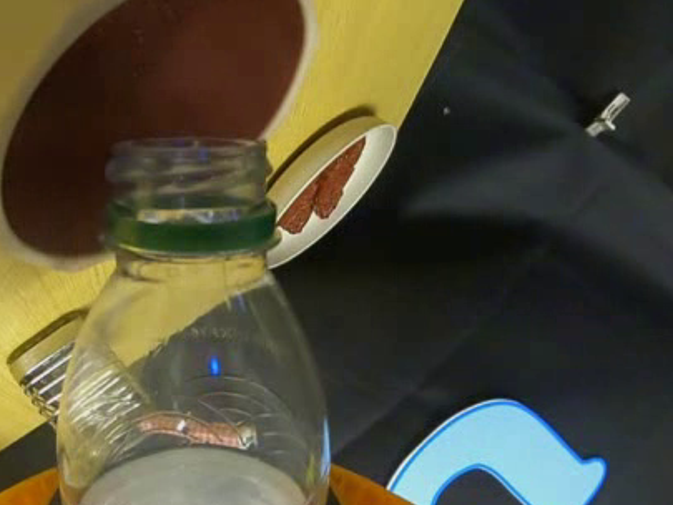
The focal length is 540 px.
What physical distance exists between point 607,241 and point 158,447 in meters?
0.970

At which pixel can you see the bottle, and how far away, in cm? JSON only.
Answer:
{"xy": [191, 441], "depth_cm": 8.7}

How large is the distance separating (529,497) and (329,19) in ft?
2.300

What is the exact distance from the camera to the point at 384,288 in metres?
0.750

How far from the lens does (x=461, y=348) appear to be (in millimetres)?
733

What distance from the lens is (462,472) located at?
648 mm

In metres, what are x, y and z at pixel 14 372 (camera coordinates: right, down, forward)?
(-0.219, 0.100, 0.322)

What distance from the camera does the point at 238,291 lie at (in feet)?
0.301

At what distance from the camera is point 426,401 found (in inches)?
26.94

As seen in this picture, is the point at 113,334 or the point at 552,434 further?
the point at 552,434

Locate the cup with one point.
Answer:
(78,58)

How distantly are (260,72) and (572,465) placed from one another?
0.793 metres

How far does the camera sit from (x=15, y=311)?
0.959 feet

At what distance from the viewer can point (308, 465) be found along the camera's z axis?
10.0 cm

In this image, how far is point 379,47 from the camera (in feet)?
1.391

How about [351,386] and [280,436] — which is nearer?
[280,436]

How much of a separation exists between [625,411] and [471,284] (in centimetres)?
36.2

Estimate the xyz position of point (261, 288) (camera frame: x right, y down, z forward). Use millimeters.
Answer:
(-13, 7, 96)

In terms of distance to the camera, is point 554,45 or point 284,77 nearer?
point 284,77
